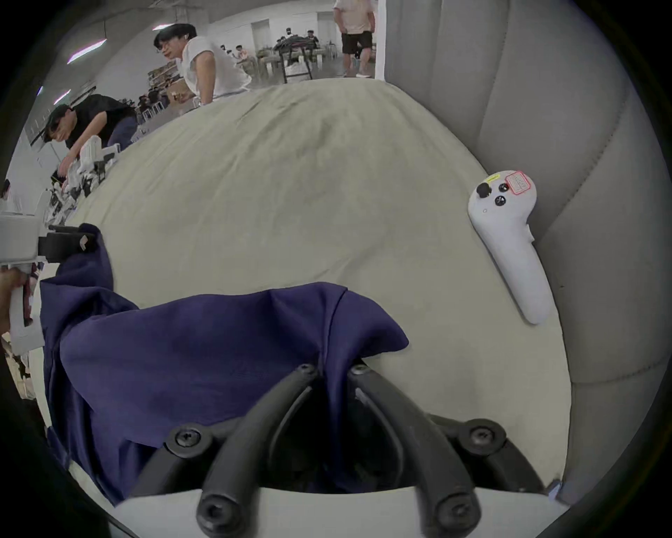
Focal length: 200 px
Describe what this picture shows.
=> A black gripper is at a dark purple cloth on a pale covered surface, with a white object lying to the right and several people in the room behind.
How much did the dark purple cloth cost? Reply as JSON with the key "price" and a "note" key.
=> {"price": null, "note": "The photo doesn't show what the cloth cost."}
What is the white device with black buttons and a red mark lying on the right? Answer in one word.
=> Controller
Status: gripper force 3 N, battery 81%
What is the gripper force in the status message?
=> The gripper force is 3 N.
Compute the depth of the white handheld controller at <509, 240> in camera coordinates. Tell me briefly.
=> I'd estimate 11.5 cm.
